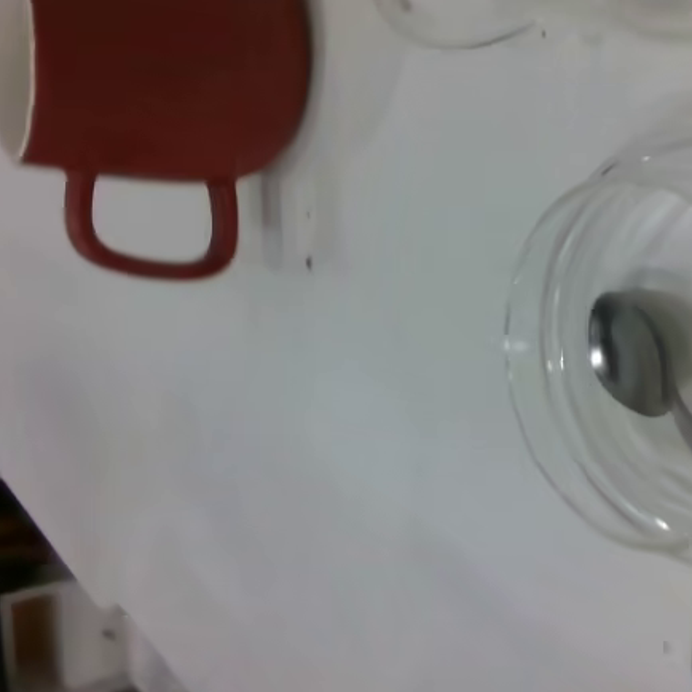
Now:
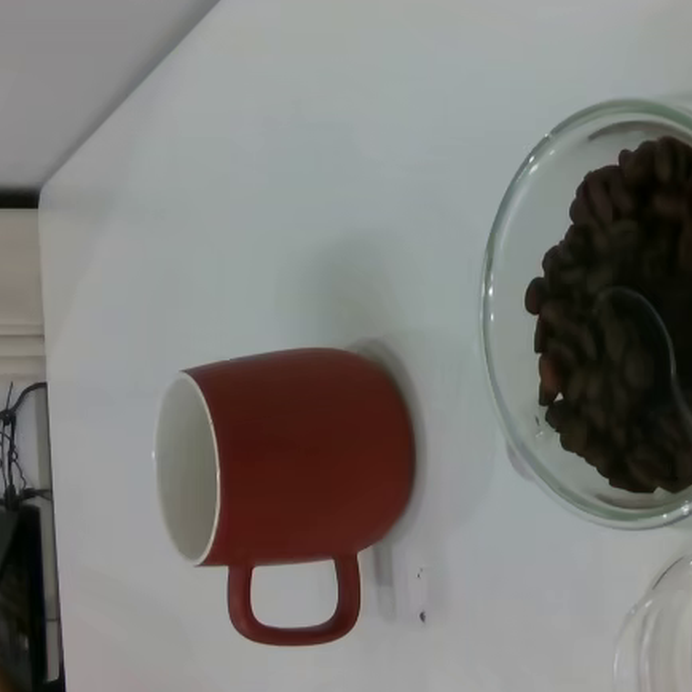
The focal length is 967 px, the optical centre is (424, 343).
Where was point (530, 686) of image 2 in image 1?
[418, 339]
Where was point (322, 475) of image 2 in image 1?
[181, 64]
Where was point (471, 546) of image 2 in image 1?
[366, 174]
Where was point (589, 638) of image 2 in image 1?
[490, 280]
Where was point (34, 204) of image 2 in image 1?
out of view
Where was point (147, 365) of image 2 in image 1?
out of view
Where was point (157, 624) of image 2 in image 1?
[52, 283]
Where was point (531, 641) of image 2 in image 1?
[424, 287]
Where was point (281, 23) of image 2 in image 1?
out of view
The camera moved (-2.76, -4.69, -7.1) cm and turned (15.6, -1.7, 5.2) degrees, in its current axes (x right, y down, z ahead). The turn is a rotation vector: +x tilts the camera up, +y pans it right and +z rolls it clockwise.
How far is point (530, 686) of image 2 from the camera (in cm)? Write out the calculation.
In image 1: (418, 339)
Lens distortion: small
Without the rotation = (418, 339) rotated by (-15.6, 1.7, -5.2) degrees = (459, 608)
Disparity in y = 608 − 686 = -78 px
Pixels from centre = 608 − 343 = 265 px
Depth = (focal length × move down − pixels from centre × move ahead) / disparity = (967 × (-4.69) − 265 × (-7.1)) / (-78) = (-4535.23 − (-1881.5)) / (-78) = -2653.73 / (-78) = 34.0 cm
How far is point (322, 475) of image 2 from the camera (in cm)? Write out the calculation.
In image 1: (181, 64)
Lens distortion: small
Without the rotation = (181, 64) rotated by (-15.6, 1.7, -5.2) degrees = (208, 356)
Disparity in y = 356 − 475 = -119 px
Pixels from centre = 356 − 343 = 13 px
Depth = (focal length × move down − pixels from centre × move ahead) / disparity = (967 × (-4.69) − 13 × (-7.1)) / (-119) = (-4535.23 − (-92.3)) / (-119) = -4442.93 / (-119) = 37.3 cm
